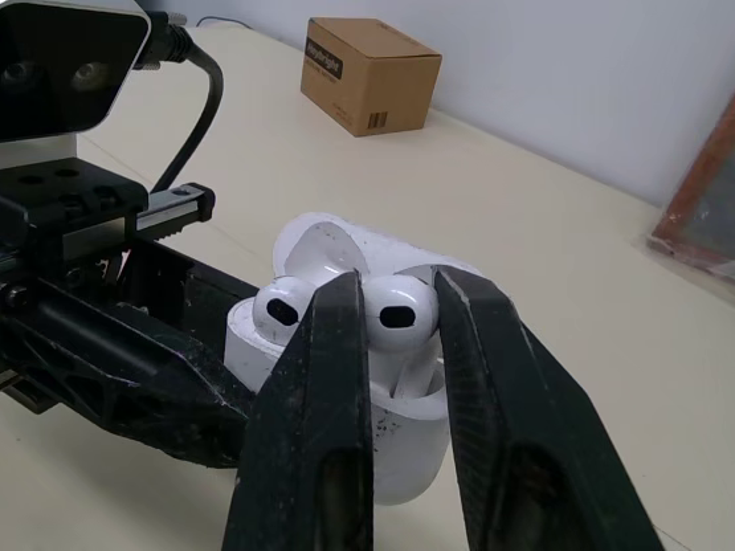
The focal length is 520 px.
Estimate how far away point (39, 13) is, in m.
0.11
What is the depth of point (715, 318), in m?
0.45
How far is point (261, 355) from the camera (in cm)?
10.4
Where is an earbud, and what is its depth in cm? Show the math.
Position in the image: (280, 306)
Endpoints: (263, 337), (294, 277)
Size in pixels = sqrt((294 - 263)^2 + (337 - 277)^2) = 68 px
Actual size ≈ 1.4 cm
Depth = focal length * actual size / size in pixels = 520 * 1.4 / 68 = 10.7 cm
